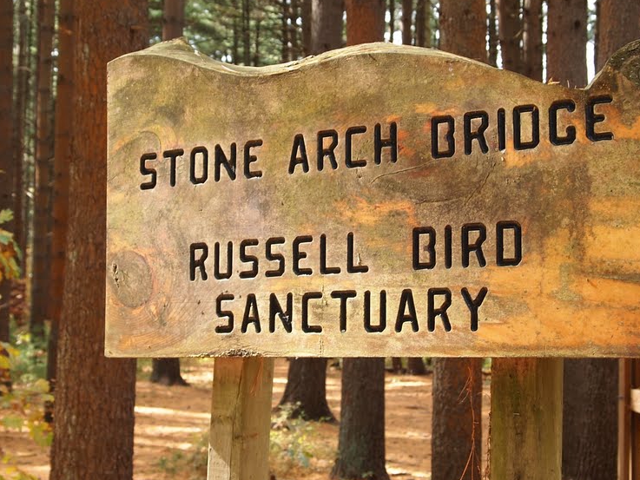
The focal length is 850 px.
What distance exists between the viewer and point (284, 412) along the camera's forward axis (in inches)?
484

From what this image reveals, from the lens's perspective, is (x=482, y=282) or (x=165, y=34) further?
(x=165, y=34)

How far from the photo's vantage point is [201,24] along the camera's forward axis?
88.3ft

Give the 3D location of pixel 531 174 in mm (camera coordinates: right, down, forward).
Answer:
(593, -183, 2385)

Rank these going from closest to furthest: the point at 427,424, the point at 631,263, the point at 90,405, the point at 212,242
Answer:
the point at 631,263, the point at 212,242, the point at 90,405, the point at 427,424

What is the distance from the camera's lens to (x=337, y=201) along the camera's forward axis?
8.70 ft

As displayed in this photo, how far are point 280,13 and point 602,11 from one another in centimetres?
1647

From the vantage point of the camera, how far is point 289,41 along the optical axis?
21.6 m

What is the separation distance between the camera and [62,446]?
5547 millimetres

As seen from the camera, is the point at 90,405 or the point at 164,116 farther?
the point at 90,405

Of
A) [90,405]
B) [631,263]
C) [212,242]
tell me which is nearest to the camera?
[631,263]

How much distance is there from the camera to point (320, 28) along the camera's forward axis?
11.7 metres

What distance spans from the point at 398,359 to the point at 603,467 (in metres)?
11.7

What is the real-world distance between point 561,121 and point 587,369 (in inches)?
269

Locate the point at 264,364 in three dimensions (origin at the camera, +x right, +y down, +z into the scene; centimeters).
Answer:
(-20, 45, 306)

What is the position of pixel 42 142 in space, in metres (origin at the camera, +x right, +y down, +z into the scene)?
(-5.34, -1.87, 16.33)

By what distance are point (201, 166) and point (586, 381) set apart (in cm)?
681

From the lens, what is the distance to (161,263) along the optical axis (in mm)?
2952

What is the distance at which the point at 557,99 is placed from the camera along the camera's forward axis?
2375 mm

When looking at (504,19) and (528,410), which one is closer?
(528,410)

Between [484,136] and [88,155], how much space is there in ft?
12.3

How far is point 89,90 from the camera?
18.4 ft

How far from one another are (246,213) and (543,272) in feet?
3.26
